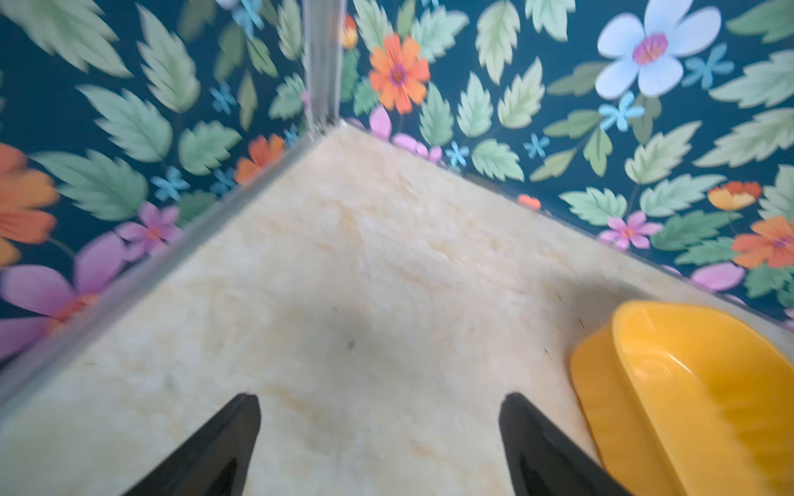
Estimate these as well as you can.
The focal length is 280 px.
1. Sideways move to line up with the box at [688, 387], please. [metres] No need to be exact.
0.30 metres right
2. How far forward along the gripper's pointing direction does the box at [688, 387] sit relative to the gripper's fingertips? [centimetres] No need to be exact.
12 centimetres
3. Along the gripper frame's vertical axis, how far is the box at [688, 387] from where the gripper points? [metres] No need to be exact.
0.15 metres down
